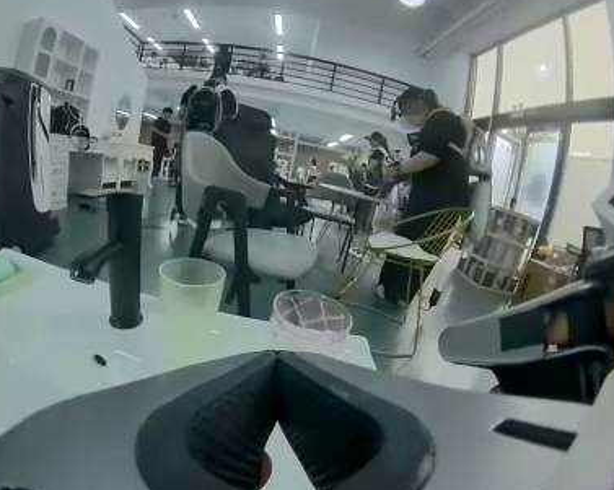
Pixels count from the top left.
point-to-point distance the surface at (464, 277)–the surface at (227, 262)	2.94m.
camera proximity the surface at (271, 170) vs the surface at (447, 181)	The surface at (447, 181).
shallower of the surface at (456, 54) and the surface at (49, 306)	The surface at (49, 306).
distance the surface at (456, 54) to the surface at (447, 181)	5.91m.
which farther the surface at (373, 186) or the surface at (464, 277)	The surface at (464, 277).
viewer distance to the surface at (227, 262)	0.67m.
